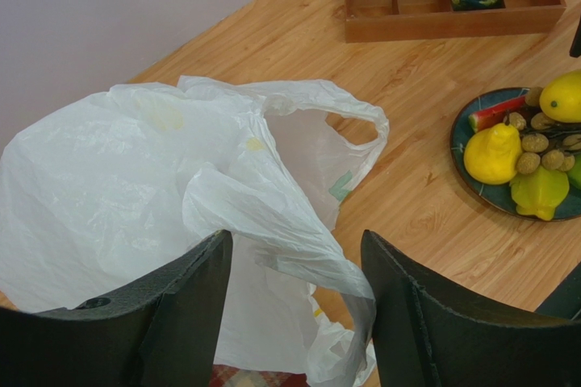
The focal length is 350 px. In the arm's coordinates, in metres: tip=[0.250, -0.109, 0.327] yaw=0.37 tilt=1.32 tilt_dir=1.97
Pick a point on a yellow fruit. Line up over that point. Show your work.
Yellow fruit: at (580, 96)
Going straight down, the gripper lands at: (328, 319)
Offset right in the image ≈ 0.278 m
Offset up in the image ≈ 0.208 m
Image right, in the arm's axes = (cos(yaw), sin(yaw)) = (cos(0.37), sin(0.37)) = (0.932, 0.362)
Image up, in the arm's axes = (-sin(yaw), cos(yaw)) = (-0.362, 0.932)
Move = offset right × image right + offset up × image up = 0.278 × (0.932, 0.362) + 0.208 × (-0.362, 0.932) = (0.184, 0.294) m
New position = tip + move = (0.250, -0.109) + (0.184, 0.294) = (0.434, 0.185) m
Length of the move = √(0.184² + 0.294²) = 0.347 m
Lined up already (within 0.02 m)? 0.347 ≥ 0.02, so no
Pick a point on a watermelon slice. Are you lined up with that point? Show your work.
Watermelon slice: at (487, 117)
Going straight down, the gripper lands at: (328, 319)
Offset right in the image ≈ 0.217 m
Offset up in the image ≈ 0.242 m
Image right, in the arm's axes = (cos(yaw), sin(yaw)) = (cos(0.37), sin(0.37)) = (0.932, 0.362)
Image up, in the arm's axes = (-sin(yaw), cos(yaw)) = (-0.362, 0.932)
Move = offset right × image right + offset up × image up = 0.217 × (0.932, 0.362) + 0.242 × (-0.362, 0.932) = (0.115, 0.304) m
New position = tip + move = (0.250, -0.109) + (0.115, 0.304) = (0.365, 0.195) m
Length of the move = √(0.115² + 0.304²) = 0.325 m
Lined up (within 0.02 m)? 0.325 ≥ 0.02, so no
